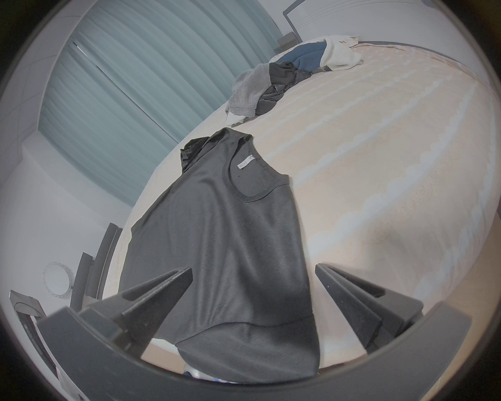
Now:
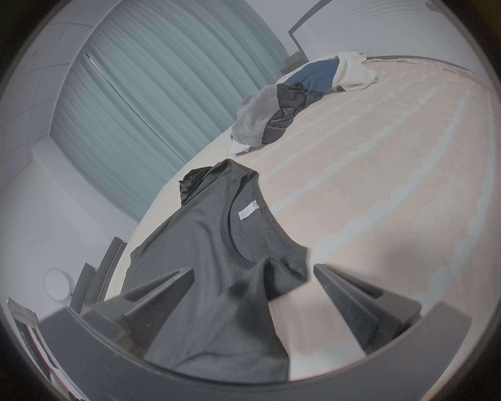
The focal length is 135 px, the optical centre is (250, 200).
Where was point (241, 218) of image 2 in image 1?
[240, 167]
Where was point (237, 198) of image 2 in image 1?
[235, 155]
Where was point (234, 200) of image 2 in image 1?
[233, 158]
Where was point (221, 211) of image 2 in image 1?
[222, 167]
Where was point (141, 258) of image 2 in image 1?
[143, 227]
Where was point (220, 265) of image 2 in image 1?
[224, 204]
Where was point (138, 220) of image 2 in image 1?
[133, 205]
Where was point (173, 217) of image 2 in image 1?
[174, 184]
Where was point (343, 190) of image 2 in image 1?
[319, 139]
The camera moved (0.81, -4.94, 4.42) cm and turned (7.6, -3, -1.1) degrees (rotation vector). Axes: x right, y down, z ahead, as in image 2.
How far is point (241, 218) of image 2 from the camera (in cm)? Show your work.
In image 1: (240, 167)
Lens distortion: small
Without the rotation = (240, 167) rotated by (-7.6, 3, 1.1) degrees = (248, 185)
Disparity in y = 185 - 218 = -33 px
Pixels from centre = 185 - 200 = -15 px
Depth = (focal length * move down - pixels from centre * move ahead) / disparity = (135 * (-4.94) - (-15) * 4.42) / (-33) = (-666.9 - (-66.3)) / (-33) = -600.6 / (-33) = 18.2 cm
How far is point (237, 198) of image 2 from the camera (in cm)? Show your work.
In image 1: (235, 155)
Lens distortion: small
Without the rotation = (235, 155) rotated by (-7.6, 3, 1.1) degrees = (243, 174)
Disparity in y = 174 - 198 = -24 px
Pixels from centre = 174 - 200 = -26 px
Depth = (focal length * move down - pixels from centre * move ahead) / disparity = (135 * (-4.94) - (-26) * 4.42) / (-24) = (-666.9 - (-114.92)) / (-24) = -551.98 / (-24) = 23.0 cm
